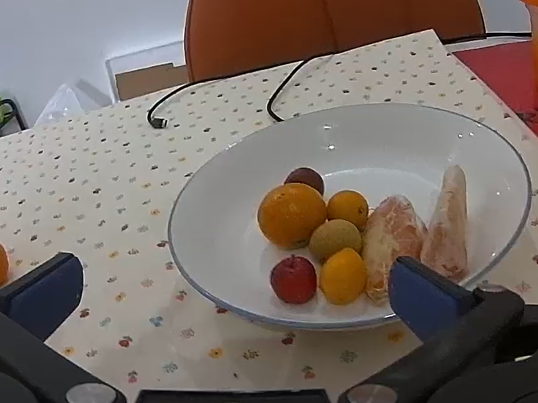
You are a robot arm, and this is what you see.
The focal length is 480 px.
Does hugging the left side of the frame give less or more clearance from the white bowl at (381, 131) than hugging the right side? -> More.
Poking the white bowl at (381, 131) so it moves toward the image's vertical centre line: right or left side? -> Right.
